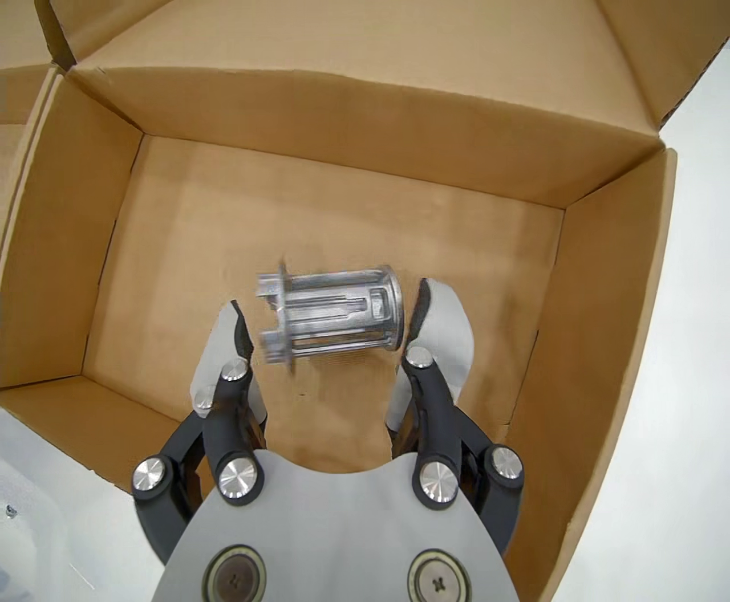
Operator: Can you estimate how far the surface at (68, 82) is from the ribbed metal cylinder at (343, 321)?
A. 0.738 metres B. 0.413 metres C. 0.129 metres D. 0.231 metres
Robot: D.
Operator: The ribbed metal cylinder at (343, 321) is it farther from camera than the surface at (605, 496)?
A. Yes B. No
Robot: B.
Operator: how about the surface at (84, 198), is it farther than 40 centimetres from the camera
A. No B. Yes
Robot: A.
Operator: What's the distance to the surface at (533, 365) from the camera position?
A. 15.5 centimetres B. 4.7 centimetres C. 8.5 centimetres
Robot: A.
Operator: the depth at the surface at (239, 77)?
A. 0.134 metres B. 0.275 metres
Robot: A.
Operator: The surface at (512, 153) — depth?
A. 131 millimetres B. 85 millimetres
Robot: A.
